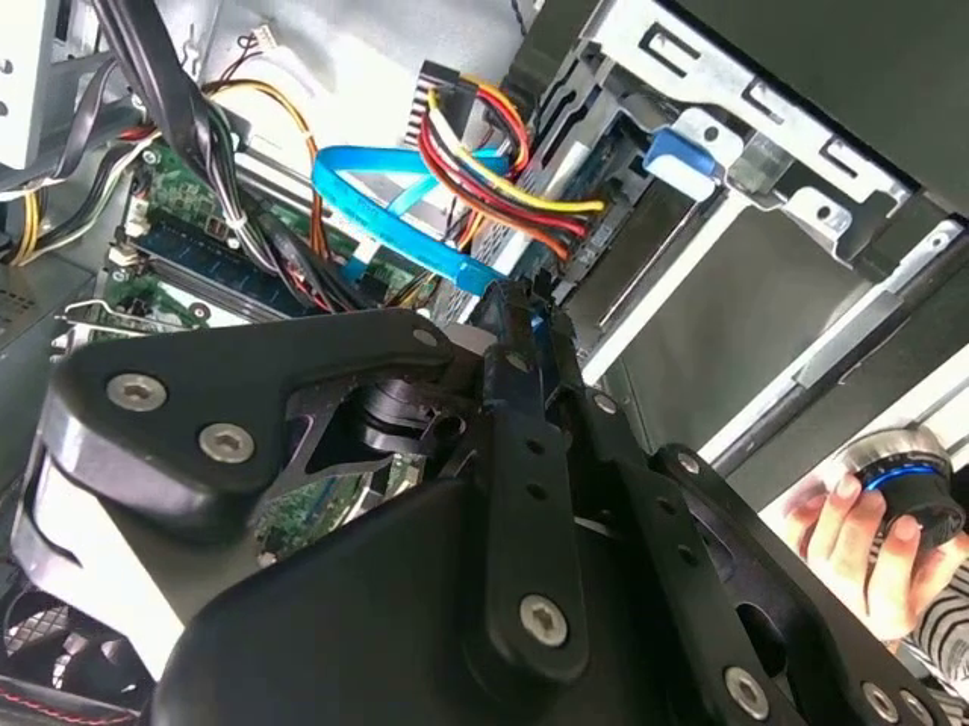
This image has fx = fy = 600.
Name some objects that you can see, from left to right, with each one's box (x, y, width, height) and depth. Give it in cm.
1. multicolored wire bundle: [9, 191, 32, 75]; 29.5 cm
2. black cable bundle: [38, 145, 92, 105]; 27.8 cm
3. black cable bundle: [50, 59, 68, 121]; 20.2 cm
4. black cable bundle: [92, 0, 191, 275]; 18.9 cm
5. black RAM module: [133, 213, 180, 109]; 28.6 cm
6. black cable bundle: [259, 210, 115, 102]; 25.2 cm
7. multicolored wire bundle: [418, 79, 186, 181]; 15.1 cm

